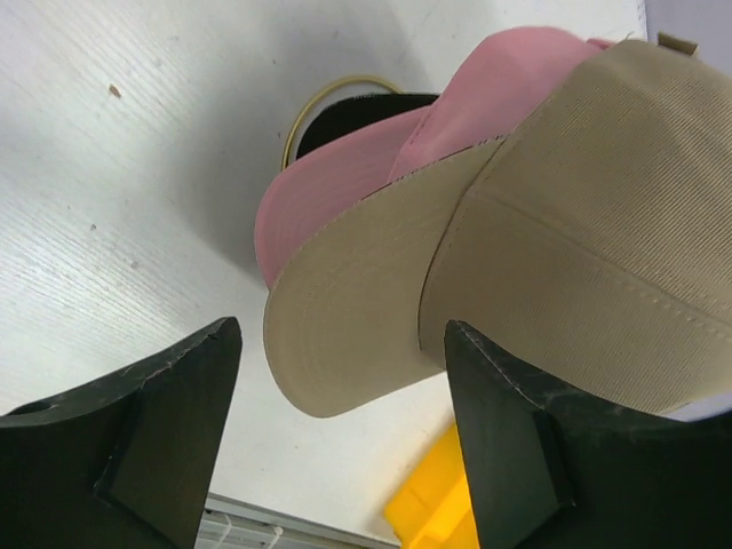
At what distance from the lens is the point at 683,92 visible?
0.544ft

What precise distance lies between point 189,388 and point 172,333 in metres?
0.240

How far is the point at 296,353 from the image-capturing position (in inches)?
8.59

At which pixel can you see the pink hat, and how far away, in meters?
(378, 172), 0.245 meters

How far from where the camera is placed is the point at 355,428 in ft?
1.623

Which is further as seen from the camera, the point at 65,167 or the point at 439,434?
the point at 439,434

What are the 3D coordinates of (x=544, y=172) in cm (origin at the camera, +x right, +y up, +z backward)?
(7.4, 4.2, -17.7)

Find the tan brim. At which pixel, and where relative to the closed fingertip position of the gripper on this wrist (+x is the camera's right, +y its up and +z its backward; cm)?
(355, 332), offset (0.4, -0.9, -6.9)

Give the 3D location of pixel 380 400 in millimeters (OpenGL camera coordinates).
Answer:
(25, -137, -503)

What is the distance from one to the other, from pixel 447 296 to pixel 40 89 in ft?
0.774

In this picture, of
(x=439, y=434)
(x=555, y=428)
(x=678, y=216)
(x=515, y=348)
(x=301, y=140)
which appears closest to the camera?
(x=555, y=428)

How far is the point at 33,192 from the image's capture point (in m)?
0.248

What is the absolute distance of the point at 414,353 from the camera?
0.232m

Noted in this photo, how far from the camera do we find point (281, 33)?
295 millimetres

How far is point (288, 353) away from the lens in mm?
217

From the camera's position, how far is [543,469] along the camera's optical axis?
6.9 centimetres

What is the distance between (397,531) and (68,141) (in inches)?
21.60

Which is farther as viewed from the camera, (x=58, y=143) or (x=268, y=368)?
(x=268, y=368)

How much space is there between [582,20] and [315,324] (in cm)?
47.2
